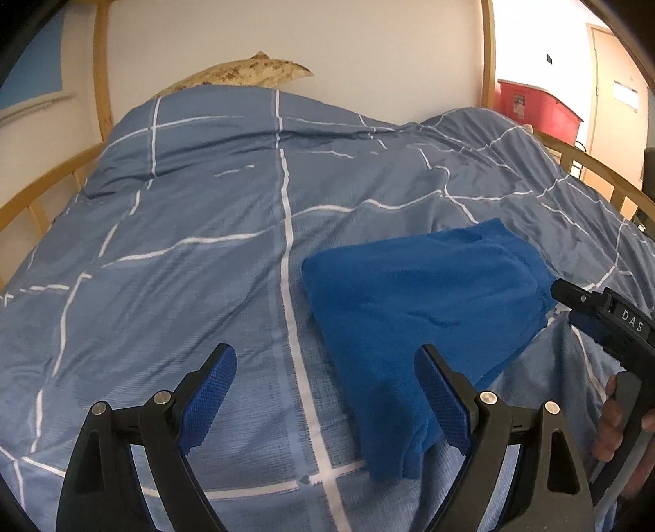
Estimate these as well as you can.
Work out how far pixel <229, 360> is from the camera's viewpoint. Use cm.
Estimated at 10.4 centimetres.

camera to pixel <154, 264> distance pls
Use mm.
Looks like 259 millimetres.

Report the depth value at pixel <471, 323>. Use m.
About 0.149 metres from the camera.

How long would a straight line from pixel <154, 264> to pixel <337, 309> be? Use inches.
Roughly 9.1 inches in a straight line.

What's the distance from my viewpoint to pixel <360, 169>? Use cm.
40.2 centimetres.

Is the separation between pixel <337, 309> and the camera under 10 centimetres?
no

